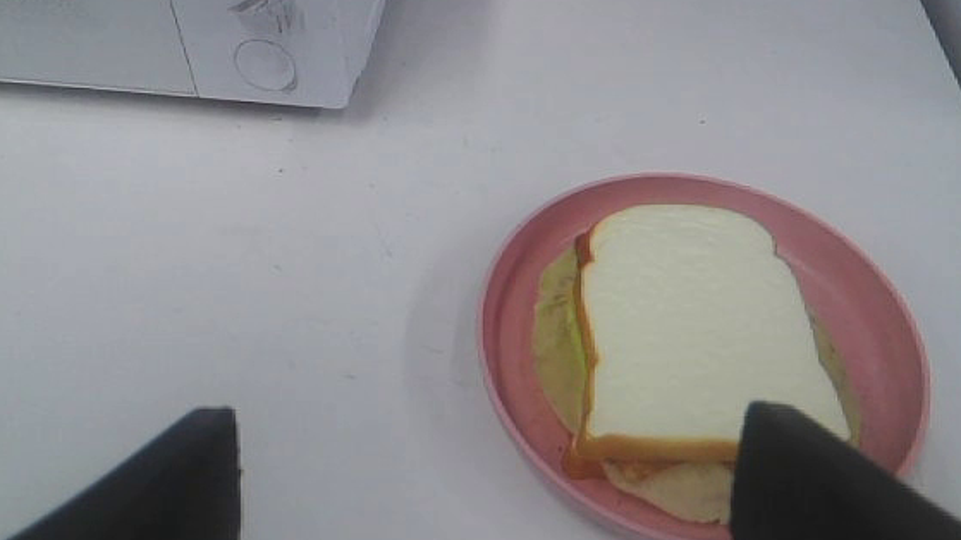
Input: Distance, please: fingertips to the pink plate at x=514, y=355. I need it in mm. Reply in plain English.
Output: Right now, the pink plate at x=514, y=355 is 296 mm from the gripper tips.
